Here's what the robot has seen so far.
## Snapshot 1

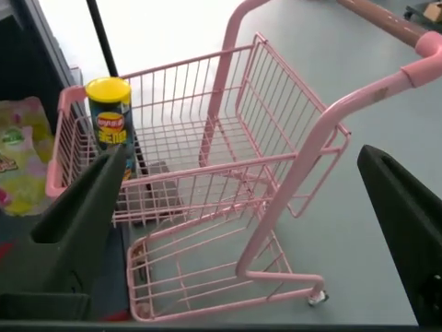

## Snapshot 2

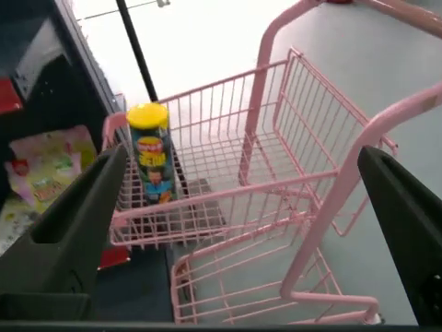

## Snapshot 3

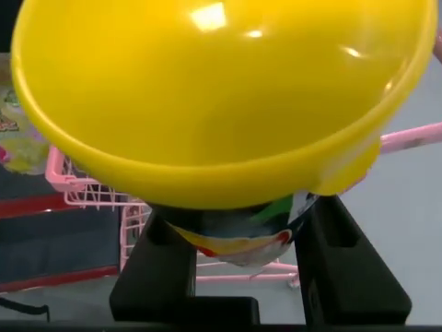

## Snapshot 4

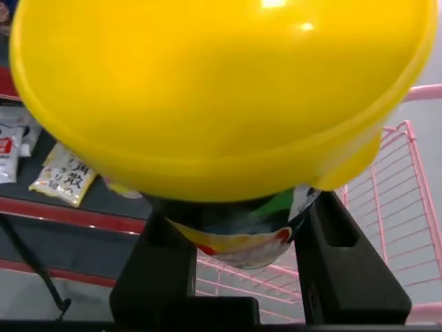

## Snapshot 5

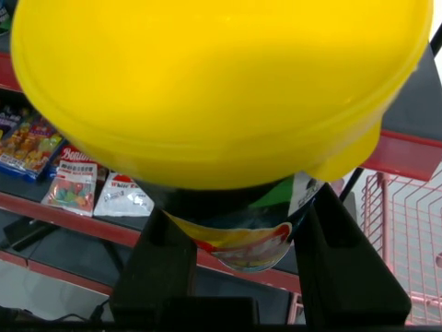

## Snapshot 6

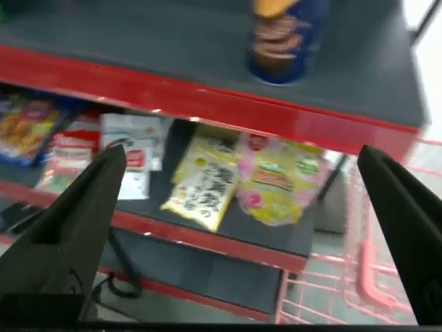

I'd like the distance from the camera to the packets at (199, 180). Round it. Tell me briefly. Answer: It's roughly 2 feet from the lens.
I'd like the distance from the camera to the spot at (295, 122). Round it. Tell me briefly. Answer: Estimated at 1 foot.
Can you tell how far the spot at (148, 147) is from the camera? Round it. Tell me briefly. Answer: Maybe 2 feet.
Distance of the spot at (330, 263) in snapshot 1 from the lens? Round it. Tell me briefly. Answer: That's 4 feet.
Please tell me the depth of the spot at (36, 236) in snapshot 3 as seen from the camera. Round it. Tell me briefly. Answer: It's roughly 3 feet from the lens.
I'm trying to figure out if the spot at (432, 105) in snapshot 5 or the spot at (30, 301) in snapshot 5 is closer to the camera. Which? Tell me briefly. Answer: The closer one is the spot at (432, 105) in snapshot 5.
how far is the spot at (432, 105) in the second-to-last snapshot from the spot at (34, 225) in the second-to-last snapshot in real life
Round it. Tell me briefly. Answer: Somewhere around 4 feet.
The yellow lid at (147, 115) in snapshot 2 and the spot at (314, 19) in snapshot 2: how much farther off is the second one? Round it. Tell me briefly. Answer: 8 feet, approximately.
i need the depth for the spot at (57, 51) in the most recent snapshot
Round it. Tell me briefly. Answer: Maybe 1 foot.
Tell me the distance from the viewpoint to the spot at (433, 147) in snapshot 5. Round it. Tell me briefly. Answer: Approximately 1 foot.
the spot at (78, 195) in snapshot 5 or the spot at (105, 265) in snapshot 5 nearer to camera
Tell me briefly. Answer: The spot at (78, 195) in snapshot 5 is nearer.
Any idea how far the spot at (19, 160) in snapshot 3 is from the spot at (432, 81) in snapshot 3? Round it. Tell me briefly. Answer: About 7 feet, straight-line.
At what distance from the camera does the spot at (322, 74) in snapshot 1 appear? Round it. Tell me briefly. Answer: 7 feet from the camera.
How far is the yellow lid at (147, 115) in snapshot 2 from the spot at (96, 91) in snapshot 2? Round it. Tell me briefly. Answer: Close to 1 foot.
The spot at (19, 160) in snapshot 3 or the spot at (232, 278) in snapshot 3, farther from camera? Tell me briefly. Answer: The spot at (232, 278) in snapshot 3 is further.
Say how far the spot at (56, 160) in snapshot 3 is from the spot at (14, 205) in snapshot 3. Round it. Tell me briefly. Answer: 1 foot or so.
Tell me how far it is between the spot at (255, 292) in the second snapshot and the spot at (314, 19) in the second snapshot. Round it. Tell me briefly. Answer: About 9 feet.
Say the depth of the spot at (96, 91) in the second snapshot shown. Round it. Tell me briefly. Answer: Looks like 2 feet.
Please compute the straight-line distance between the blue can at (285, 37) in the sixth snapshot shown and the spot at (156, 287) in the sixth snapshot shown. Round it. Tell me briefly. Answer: Roughly 3 feet.
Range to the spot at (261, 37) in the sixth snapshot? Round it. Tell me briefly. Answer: Looks like 1 foot.
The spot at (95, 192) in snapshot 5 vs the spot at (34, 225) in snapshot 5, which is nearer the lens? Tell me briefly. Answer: The spot at (95, 192) in snapshot 5 is nearer.
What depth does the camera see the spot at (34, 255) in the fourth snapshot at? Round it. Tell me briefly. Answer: I'd estimate 3 feet.
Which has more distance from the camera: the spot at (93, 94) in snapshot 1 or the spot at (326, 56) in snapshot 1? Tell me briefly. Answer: the spot at (326, 56) in snapshot 1
